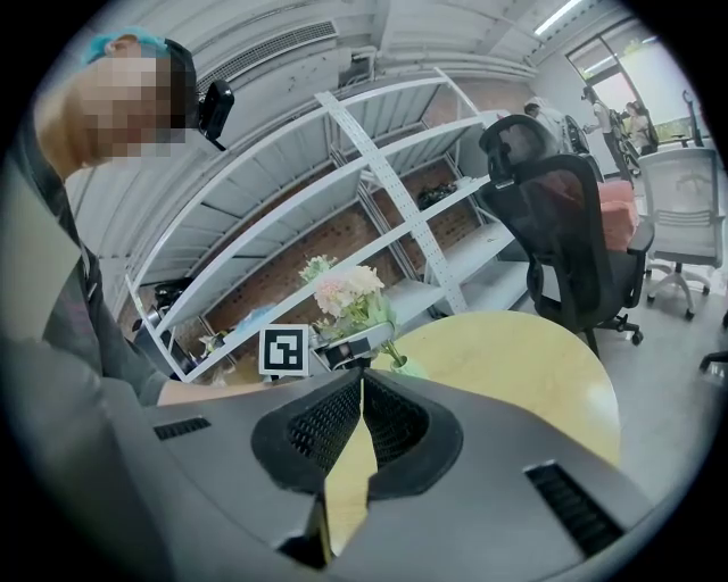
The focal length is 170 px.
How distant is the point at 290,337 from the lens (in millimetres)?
190

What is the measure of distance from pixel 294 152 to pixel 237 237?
88.9 centimetres

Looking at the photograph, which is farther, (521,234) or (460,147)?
(460,147)

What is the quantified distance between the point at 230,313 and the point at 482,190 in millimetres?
2119

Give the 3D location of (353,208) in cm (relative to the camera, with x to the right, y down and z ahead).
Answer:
(-10.5, -68.5, 140.7)

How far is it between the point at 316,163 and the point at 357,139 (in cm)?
64.5

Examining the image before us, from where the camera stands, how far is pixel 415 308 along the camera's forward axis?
94.5 cm

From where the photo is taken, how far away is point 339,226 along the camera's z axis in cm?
142.3

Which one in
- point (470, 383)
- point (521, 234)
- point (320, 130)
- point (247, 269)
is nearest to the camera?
point (470, 383)

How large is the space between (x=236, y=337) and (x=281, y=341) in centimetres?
96.3

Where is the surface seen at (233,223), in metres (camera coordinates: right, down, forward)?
(-1.136, -0.556, 1.223)

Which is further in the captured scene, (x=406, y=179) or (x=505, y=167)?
(x=406, y=179)

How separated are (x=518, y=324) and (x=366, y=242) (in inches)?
51.38

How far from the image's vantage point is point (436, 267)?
35.59 inches

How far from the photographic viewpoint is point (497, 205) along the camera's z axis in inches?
22.21

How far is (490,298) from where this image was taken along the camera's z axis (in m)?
1.154

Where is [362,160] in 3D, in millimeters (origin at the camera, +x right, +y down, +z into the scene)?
(-16, -658, 774)

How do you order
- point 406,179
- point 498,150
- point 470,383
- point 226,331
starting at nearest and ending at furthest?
point 470,383, point 498,150, point 226,331, point 406,179

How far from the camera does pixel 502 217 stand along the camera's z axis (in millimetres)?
598

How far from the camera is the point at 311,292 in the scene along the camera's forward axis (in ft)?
2.790

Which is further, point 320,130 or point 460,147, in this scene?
point 460,147

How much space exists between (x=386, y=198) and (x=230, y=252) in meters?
1.261

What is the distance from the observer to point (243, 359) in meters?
1.138
